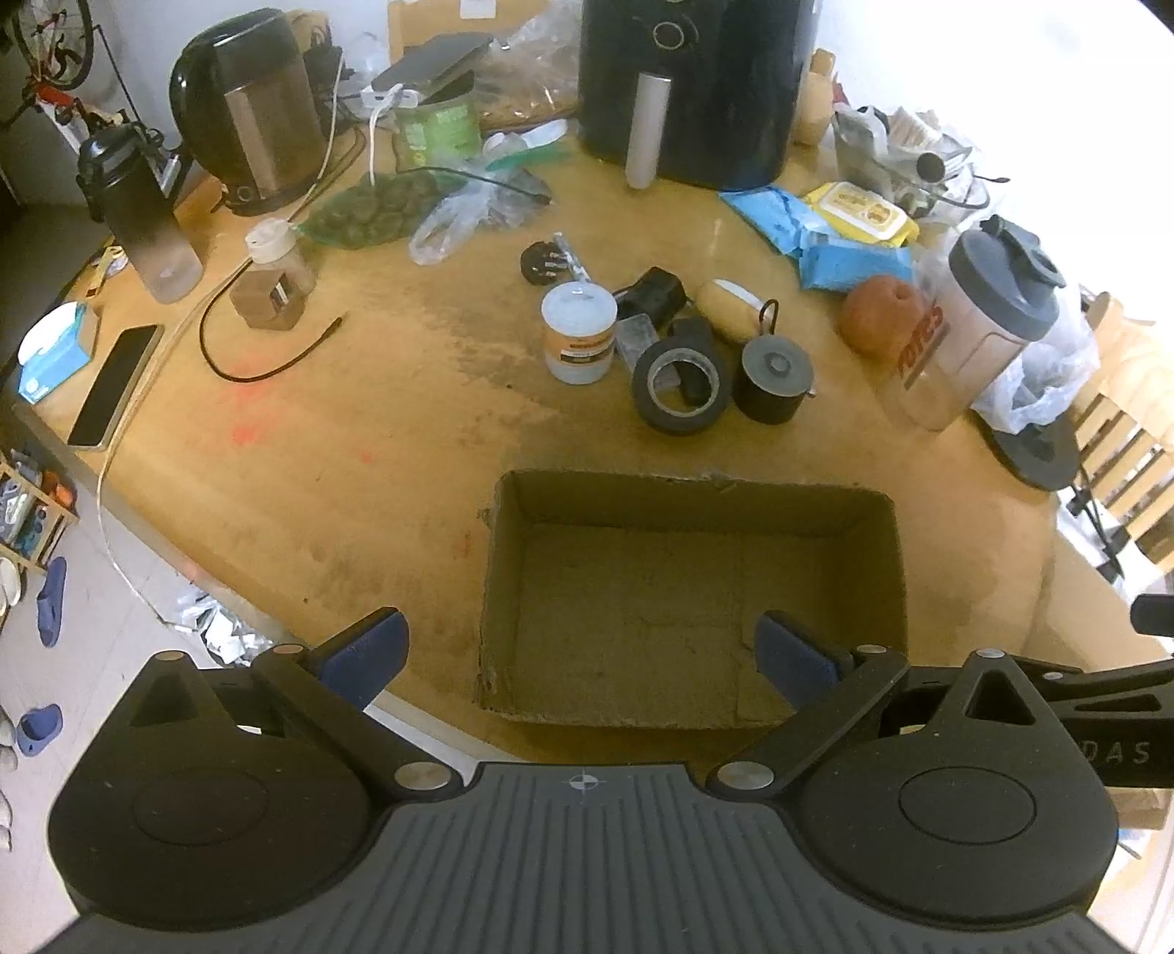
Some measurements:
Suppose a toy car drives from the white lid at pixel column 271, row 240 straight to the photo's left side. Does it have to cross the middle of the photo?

no

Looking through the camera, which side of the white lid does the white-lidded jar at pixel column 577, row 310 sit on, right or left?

right

